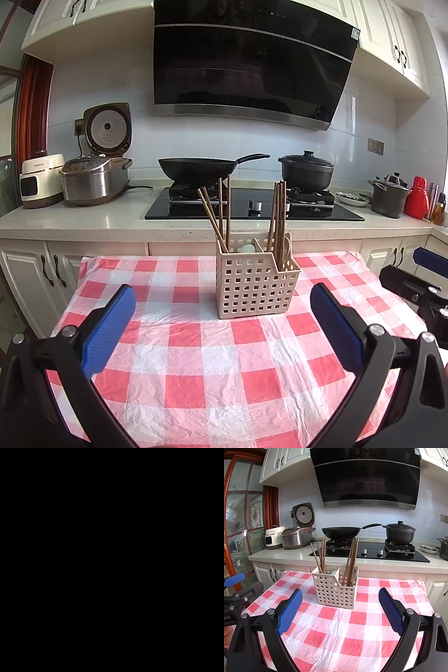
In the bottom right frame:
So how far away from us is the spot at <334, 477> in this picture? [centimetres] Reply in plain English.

It's 71 centimetres away.

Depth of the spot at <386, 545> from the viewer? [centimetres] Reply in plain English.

The depth is 80 centimetres.

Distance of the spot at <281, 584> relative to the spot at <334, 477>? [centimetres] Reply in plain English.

Close to 91 centimetres.

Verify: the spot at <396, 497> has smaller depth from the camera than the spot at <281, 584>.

no

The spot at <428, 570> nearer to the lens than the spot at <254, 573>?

yes

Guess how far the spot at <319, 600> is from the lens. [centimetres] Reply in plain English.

I'd say 39 centimetres.

